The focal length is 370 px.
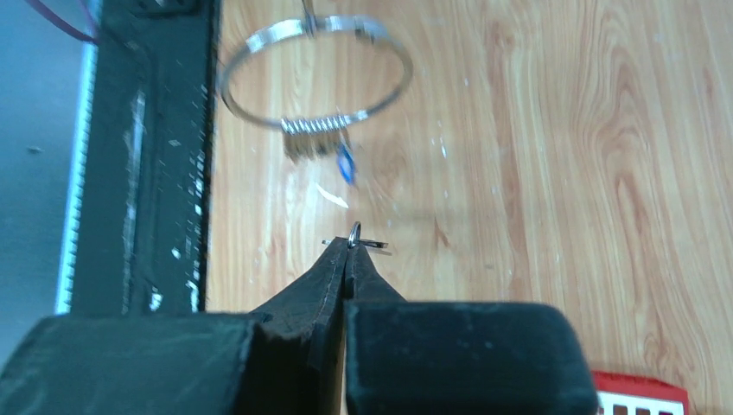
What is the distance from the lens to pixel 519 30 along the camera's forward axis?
34.4cm

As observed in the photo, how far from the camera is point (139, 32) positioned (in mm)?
375

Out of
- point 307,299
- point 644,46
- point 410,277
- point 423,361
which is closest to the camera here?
point 423,361

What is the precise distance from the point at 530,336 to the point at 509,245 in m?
0.295

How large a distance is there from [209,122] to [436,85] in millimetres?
217

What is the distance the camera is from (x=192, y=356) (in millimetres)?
31

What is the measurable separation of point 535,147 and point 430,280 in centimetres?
14.8

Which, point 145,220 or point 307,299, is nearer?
point 307,299

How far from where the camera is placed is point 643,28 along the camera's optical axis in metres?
0.335

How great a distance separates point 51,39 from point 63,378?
0.501 m

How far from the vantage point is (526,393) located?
0.096ft

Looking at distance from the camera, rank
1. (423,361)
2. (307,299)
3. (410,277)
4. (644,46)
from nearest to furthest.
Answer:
(423,361), (307,299), (410,277), (644,46)

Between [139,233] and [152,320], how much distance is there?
1.154 ft

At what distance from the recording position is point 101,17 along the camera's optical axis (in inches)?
15.07

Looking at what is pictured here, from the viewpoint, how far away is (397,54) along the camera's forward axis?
0.350m

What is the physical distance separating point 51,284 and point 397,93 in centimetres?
35.8

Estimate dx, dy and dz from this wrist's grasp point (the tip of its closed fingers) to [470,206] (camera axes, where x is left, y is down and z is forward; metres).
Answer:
(-0.098, -0.017, 0.166)

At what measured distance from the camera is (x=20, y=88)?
376 millimetres

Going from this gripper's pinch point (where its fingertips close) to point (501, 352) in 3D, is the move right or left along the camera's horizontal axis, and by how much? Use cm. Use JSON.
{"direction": "right", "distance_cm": 1.8}

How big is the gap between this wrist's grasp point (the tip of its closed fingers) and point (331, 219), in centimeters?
17.6

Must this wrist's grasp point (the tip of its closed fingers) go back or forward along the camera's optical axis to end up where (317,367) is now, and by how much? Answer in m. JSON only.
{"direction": "back", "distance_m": 0.083}

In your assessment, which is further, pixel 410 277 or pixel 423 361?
pixel 410 277

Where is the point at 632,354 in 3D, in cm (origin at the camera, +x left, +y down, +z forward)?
(-20.8, 11.4, 28.3)

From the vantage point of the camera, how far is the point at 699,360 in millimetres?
278

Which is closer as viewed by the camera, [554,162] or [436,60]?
[554,162]

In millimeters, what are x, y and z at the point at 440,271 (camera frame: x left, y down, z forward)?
(-64, 54, 307)

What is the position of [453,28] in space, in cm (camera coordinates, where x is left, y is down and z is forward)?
(-8.6, -16.8, 35.0)
